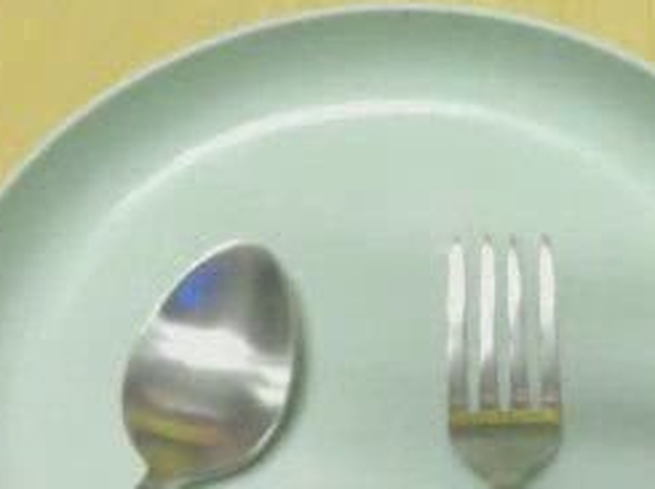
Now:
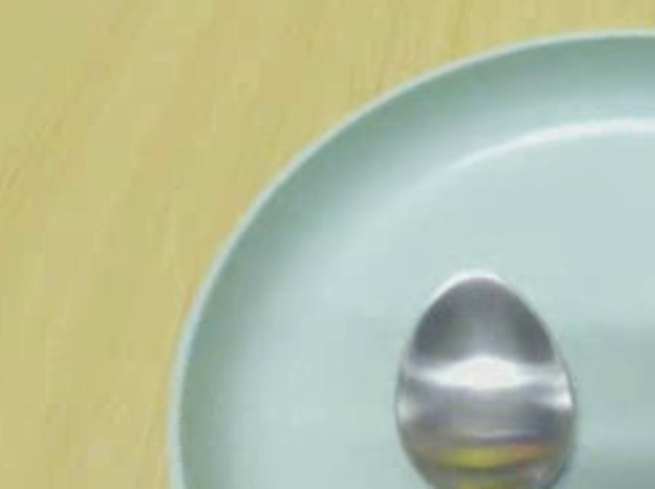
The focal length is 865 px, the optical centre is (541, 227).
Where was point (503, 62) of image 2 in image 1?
[320, 28]
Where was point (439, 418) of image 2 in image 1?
[142, 386]
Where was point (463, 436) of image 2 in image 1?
[160, 408]
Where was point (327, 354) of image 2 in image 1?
[87, 303]
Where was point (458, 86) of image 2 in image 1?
[269, 48]
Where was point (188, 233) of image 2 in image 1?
[11, 167]
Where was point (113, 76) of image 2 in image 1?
out of view
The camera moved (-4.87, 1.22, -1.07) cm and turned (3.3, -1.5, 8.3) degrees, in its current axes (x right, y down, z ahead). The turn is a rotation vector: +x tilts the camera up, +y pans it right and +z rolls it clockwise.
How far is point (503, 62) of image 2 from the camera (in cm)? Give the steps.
Match in image 1: (320, 28)
Lens distortion: too large to triangulate
Estimated depth ≈ 22.9 cm
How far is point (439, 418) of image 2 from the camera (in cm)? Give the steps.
Match in image 1: (142, 386)
Lens distortion: too large to triangulate
Estimated depth ≈ 17.7 cm
